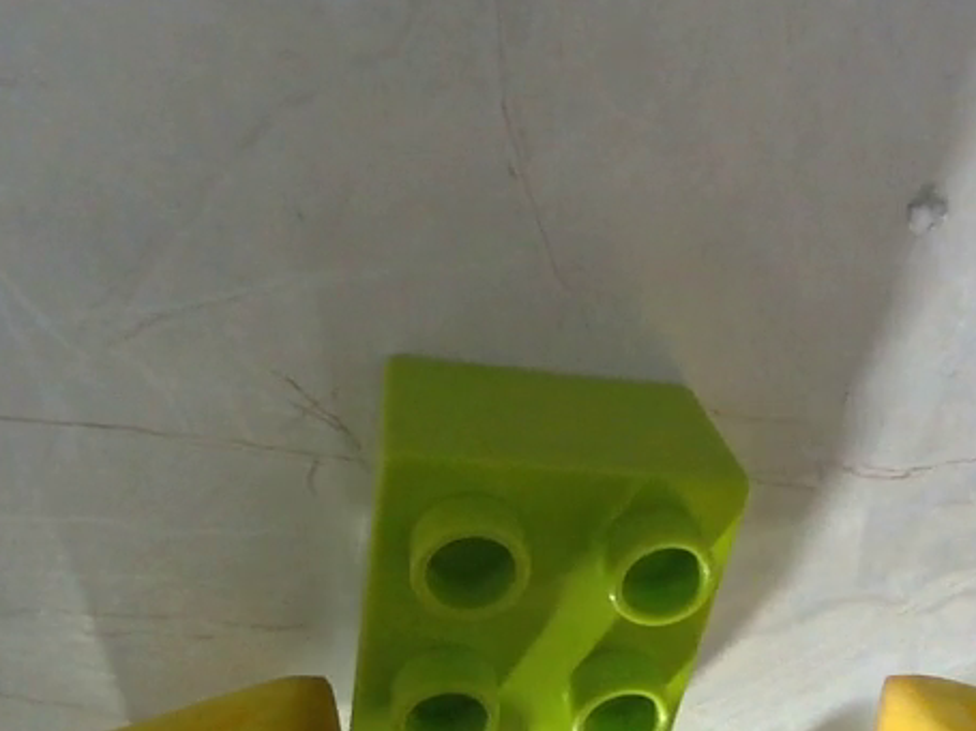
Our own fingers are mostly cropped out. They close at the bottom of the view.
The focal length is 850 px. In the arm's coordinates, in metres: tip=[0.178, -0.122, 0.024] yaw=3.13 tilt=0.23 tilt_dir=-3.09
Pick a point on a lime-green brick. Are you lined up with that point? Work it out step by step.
Lime-green brick: pixel (537, 618)
Going straight down, the gripper lands at: (606, 722)
Error right in the image ~ -0.008 m
Error up in the image ~ 0.021 m
Image right, in the arm's axes = (cos(yaw), sin(yaw)) = (cos(3.13), sin(3.13)) = (-1.000, 0.012)
Image up, in the arm's axes = (-sin(yaw), cos(yaw)) = (-0.012, -1.000)
Move = error right * image right + error up * image up = -0.008 * (-1.000, 0.012) + 0.021 * (-0.012, -1.000) = (0.008, -0.021) m
New position = tip + move = (0.178, -0.122) + (0.008, -0.021) = (0.186, -0.143) m
Length of the move = sqrt(0.008**2 + (-0.021)**2) = 0.022 m
Lined up (within 0.02 m)? 0.022 >= 0.02, so no
